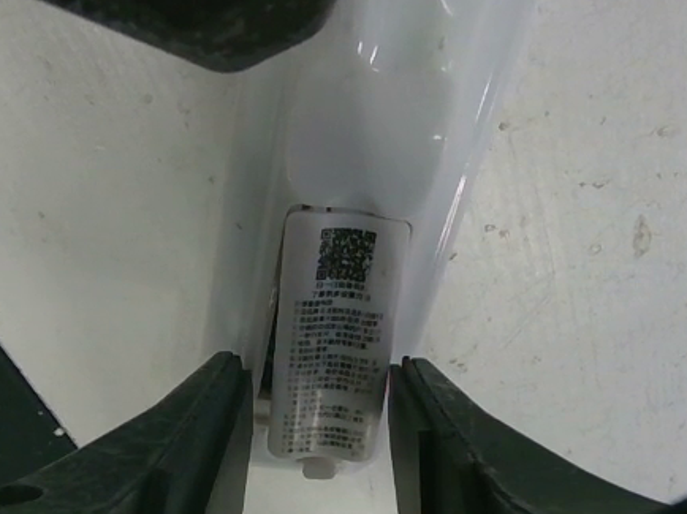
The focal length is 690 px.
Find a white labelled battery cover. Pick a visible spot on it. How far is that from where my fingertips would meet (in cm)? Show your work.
Where the fingertips would meet: pixel (318, 366), depth: about 14.9 cm
White labelled battery cover: pixel (344, 247), depth: about 13.1 cm
Forward = object depth - fingertip depth = 13.1 - 14.9 = -1.8 cm
Right of the fingertips: about 0.5 cm
Down from the fingertips: about -2.5 cm
Distance = sqrt(forward^2 + right^2 + down^2) = sqrt((-1.8)^2 + 0.5^2 + (-2.5)^2) = 3.1 cm
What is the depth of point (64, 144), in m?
0.14
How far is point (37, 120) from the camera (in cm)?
14.0
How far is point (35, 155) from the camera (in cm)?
14.4
